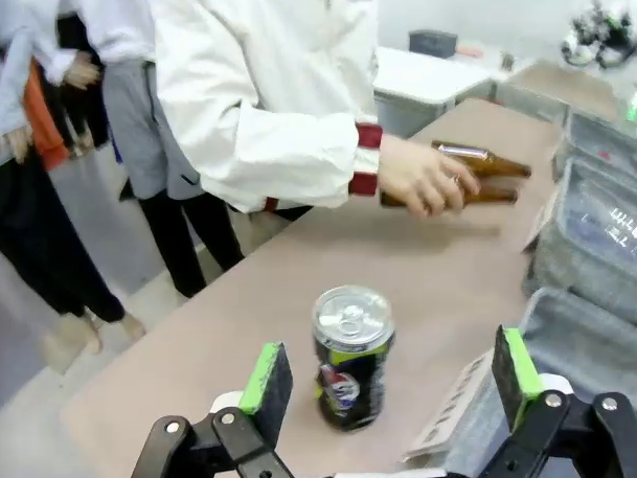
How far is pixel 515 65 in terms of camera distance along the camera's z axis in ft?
6.038

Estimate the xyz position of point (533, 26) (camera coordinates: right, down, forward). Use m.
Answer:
(1.777, -1.770, 2.438)

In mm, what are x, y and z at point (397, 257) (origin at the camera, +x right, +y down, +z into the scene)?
(103, 24, 482)

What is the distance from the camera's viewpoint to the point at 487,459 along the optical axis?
10.65 inches

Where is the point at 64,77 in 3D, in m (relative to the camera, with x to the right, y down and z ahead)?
(-0.731, -0.465, 0.848)

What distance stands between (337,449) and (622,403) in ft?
0.894

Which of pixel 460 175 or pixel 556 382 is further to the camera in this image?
pixel 460 175

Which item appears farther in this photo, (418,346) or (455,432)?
(418,346)

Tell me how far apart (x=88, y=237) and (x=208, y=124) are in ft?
6.099

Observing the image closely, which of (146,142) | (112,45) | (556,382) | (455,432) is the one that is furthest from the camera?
(146,142)

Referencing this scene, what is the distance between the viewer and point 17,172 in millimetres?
792

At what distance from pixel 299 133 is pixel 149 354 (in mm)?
305

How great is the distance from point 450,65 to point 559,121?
2.283 ft

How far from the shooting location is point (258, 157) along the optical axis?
0.441m

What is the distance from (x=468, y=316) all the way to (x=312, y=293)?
0.183 m

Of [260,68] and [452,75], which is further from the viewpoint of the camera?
[452,75]

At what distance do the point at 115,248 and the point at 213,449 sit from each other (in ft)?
6.647

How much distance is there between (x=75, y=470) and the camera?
97.0cm

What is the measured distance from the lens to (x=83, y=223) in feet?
6.526

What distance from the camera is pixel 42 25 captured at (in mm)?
722

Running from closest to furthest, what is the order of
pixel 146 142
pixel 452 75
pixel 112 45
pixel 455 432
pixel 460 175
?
pixel 455 432 < pixel 460 175 < pixel 112 45 < pixel 146 142 < pixel 452 75

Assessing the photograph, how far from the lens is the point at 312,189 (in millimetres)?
461

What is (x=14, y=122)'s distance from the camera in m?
0.697
